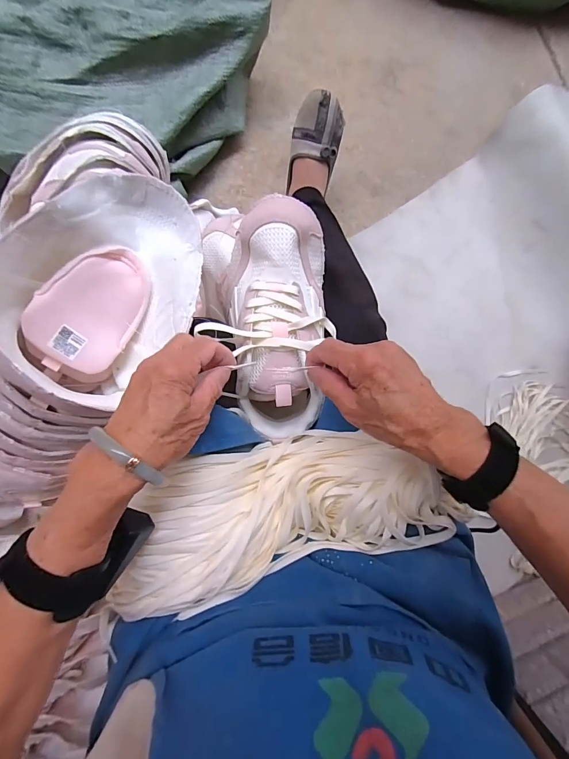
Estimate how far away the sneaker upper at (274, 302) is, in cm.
38.8
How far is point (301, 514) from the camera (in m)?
0.322
